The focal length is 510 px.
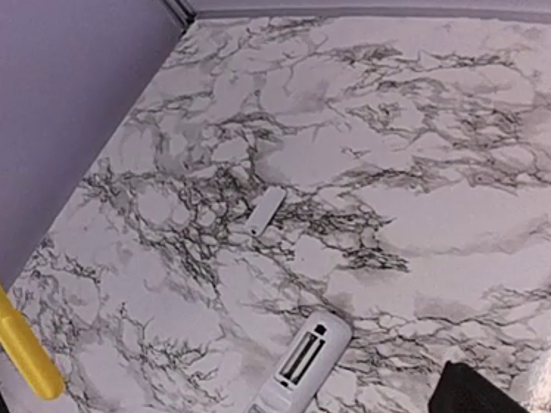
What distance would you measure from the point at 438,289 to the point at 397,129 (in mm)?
189

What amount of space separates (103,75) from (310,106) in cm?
42.8

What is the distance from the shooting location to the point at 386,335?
429mm

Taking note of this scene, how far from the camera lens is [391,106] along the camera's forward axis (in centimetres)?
55.4

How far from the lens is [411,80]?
1.833ft

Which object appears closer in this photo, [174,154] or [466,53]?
[466,53]

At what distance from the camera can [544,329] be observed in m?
0.36

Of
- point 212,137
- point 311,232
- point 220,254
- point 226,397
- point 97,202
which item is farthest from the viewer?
point 97,202

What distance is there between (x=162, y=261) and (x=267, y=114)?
8.97 inches

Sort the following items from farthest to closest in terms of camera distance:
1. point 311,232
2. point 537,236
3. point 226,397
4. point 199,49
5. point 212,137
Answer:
point 199,49 > point 212,137 > point 311,232 > point 226,397 > point 537,236

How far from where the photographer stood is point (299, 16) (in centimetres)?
72.4

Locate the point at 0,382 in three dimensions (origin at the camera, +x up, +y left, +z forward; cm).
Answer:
(-26.0, 37.6, 61.6)

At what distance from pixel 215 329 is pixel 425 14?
0.46m

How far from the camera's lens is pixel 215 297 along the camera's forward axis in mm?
534

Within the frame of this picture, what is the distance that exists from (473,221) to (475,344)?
0.11 meters

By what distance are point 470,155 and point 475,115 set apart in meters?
0.05

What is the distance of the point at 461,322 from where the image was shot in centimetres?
40.2

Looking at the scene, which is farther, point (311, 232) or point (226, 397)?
point (311, 232)

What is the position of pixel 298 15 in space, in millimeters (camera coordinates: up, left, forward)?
(284, -39, 726)

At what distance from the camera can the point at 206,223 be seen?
59.8cm

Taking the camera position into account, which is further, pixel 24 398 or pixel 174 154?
pixel 174 154

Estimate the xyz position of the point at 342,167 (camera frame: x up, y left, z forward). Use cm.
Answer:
(4.1, -7.2, 54.5)

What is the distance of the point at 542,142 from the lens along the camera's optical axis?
0.44 metres
